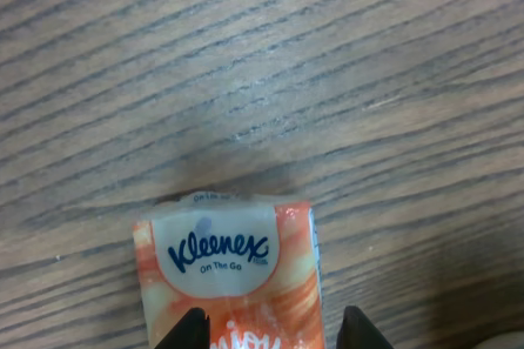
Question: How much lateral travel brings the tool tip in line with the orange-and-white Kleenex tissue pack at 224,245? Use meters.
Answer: It comes to 0.01m left.

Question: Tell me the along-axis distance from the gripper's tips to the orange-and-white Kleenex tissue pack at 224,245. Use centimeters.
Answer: Looks like 2cm.

